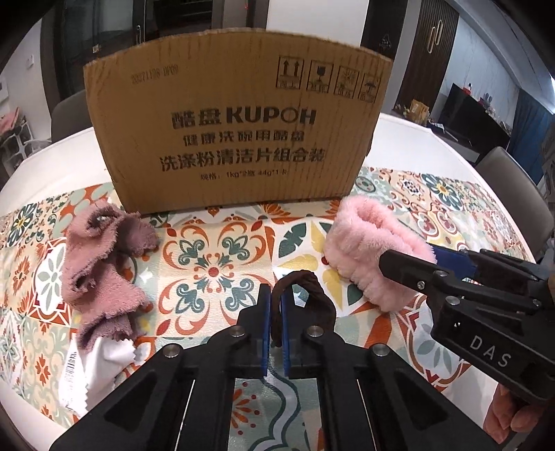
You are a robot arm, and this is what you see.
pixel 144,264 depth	6.0 inches
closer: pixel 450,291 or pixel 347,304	pixel 450,291
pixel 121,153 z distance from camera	4.8 inches
